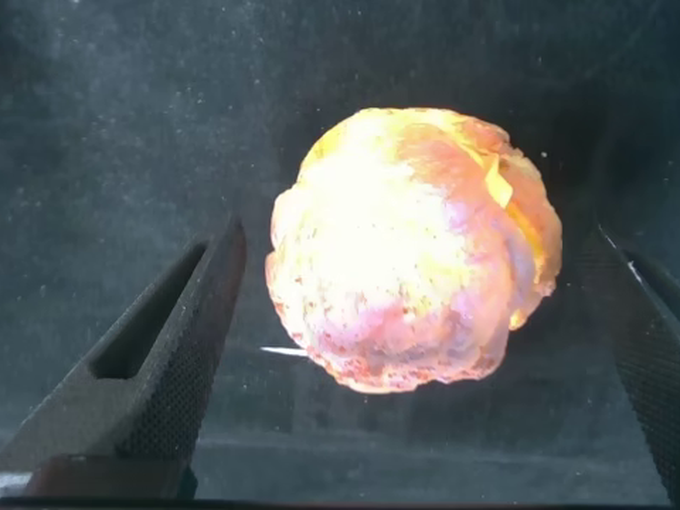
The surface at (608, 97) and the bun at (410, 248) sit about 7 cm from each other.
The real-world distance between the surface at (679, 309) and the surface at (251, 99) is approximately 11 cm.
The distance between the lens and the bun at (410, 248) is 9 cm.
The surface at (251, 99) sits 13 cm from the camera.
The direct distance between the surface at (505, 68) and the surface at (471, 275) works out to 6 cm.
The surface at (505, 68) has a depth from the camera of 11 cm.
